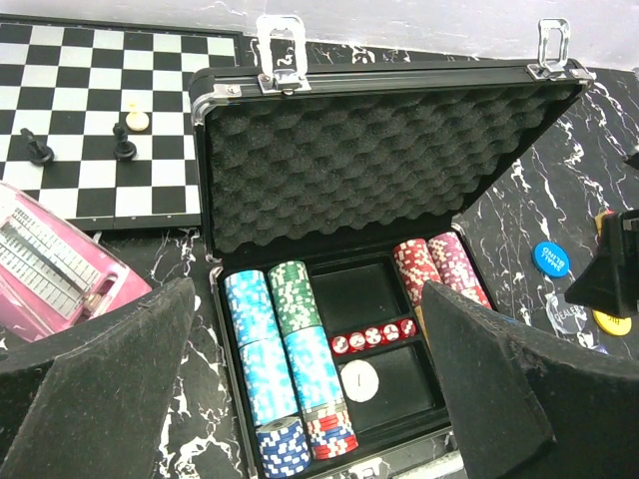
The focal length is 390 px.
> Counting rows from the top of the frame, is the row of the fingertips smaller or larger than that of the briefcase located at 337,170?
The row number is larger for the fingertips.
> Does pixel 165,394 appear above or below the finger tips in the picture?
Pixel 165,394 appears below the finger tips in the picture.
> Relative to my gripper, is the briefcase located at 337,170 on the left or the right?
Right, as far as I can tell.
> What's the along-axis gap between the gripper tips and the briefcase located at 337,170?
Roughly 172 millimetres.
